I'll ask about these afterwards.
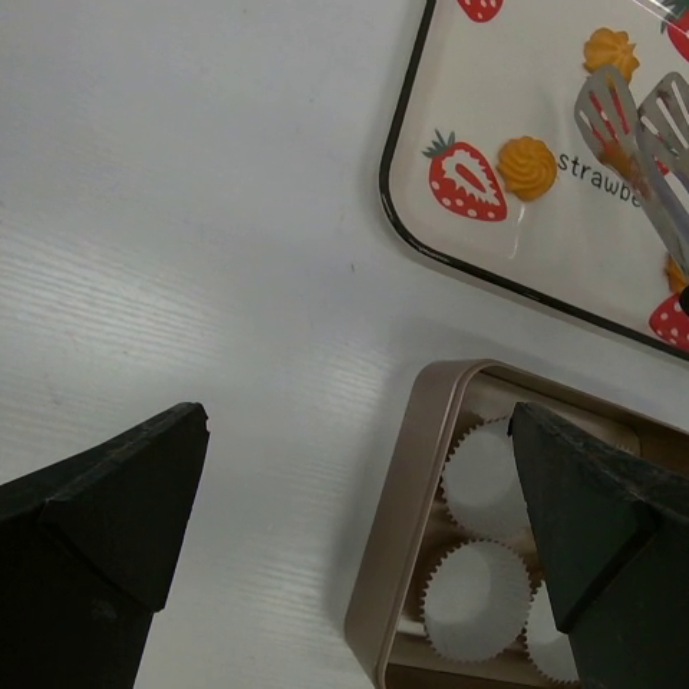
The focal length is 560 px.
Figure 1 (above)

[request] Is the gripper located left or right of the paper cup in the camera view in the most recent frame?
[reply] Left.
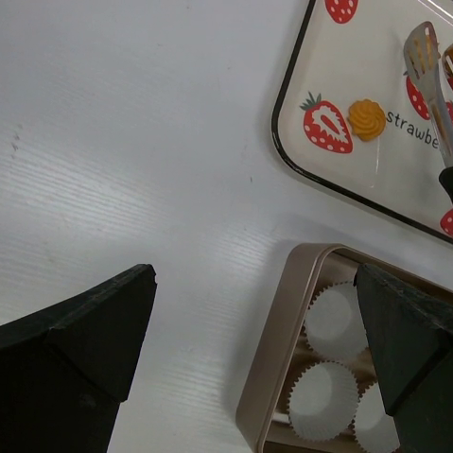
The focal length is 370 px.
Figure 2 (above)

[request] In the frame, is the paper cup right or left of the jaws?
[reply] Right.
